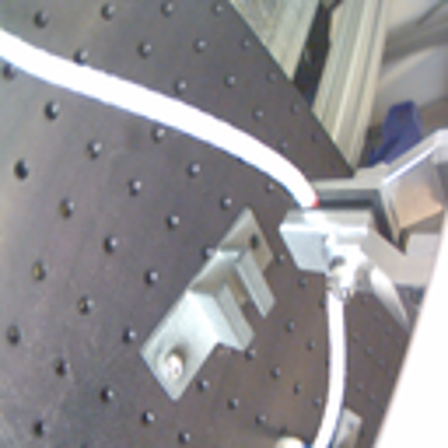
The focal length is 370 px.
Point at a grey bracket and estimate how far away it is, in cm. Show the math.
Location: (208, 316)
Opposite edges: (190, 288), (251, 334)
Apparent span = √((251 - 190)² + (334 - 288)²) = 76 px
Actual span ≈ 3.6 cm
Depth = focal length · actual span / apparent span = 370 · 3.6 / 76 = 17.5 cm
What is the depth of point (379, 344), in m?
0.299
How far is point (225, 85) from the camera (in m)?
0.211
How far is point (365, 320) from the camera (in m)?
0.287
